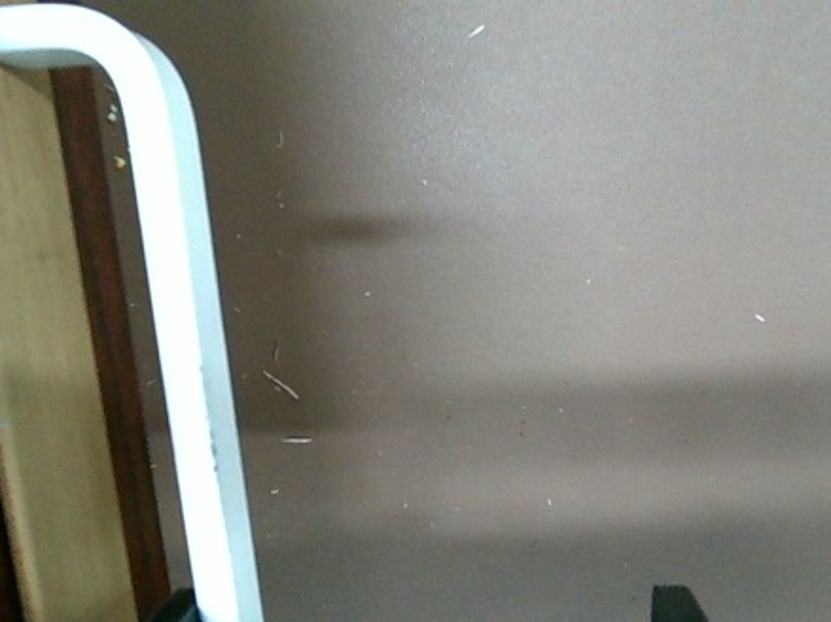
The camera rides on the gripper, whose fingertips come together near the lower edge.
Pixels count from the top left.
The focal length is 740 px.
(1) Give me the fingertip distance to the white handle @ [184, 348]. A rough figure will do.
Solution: 3 inches.
